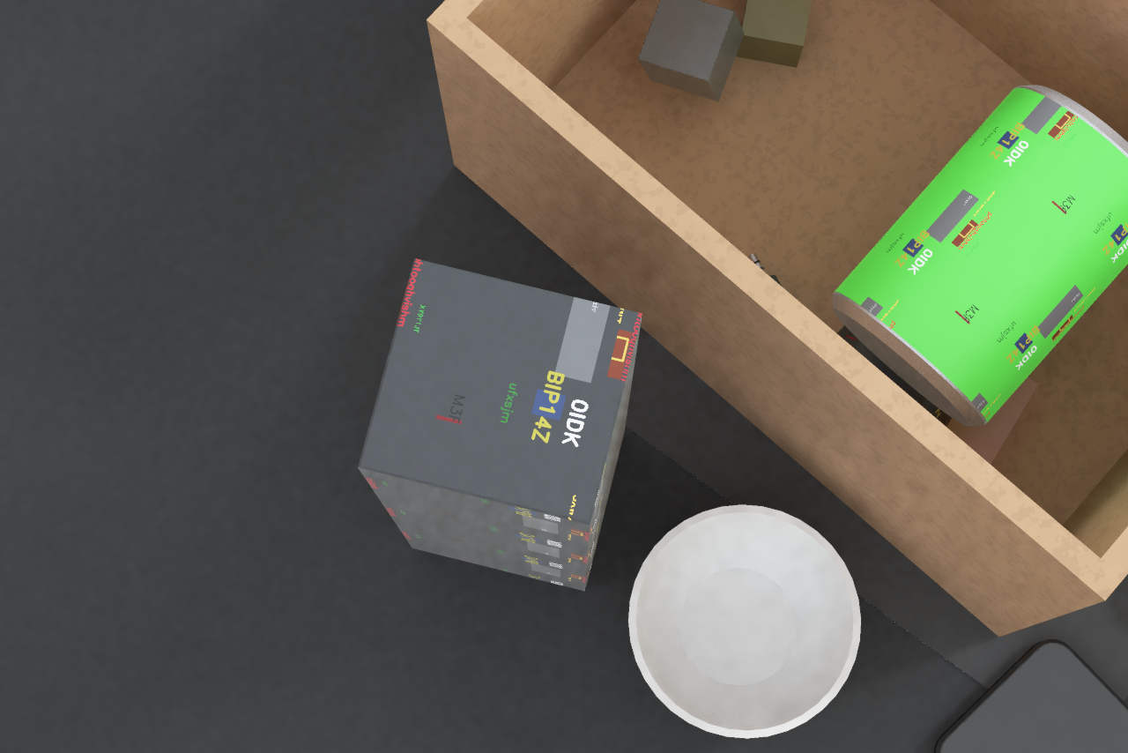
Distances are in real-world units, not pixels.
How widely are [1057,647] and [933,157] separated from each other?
0.211 m

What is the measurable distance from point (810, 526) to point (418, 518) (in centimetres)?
17.1

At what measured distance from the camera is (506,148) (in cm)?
78.0

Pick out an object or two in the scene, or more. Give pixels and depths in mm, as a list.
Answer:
- can [996, 255]: 729 mm
- block [692, 47]: 829 mm

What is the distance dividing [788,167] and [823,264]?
44 mm

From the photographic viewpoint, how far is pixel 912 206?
76.0cm

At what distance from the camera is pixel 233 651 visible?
83.9cm

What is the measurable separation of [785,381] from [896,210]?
151 millimetres

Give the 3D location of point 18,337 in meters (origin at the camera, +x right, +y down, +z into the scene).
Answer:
(-0.229, -0.016, 0.865)

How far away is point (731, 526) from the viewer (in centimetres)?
82.7

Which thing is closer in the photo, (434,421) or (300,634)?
(434,421)

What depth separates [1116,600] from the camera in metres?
0.841

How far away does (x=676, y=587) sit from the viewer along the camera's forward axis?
0.835 m

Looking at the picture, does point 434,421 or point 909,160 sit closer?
point 434,421

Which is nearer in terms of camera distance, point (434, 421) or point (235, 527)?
point (434, 421)

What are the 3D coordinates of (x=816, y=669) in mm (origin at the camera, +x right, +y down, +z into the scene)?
(101, 117, 822)

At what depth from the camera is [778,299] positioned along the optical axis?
691 millimetres

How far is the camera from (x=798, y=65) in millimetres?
882
